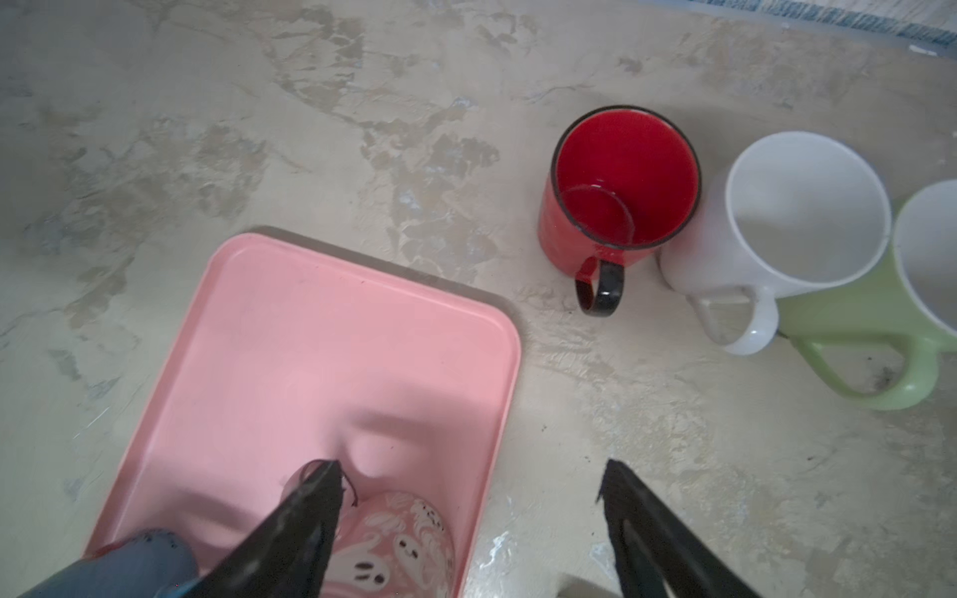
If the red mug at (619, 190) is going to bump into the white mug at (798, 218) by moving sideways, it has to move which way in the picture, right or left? right
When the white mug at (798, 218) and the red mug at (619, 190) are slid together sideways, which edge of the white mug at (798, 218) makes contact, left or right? left
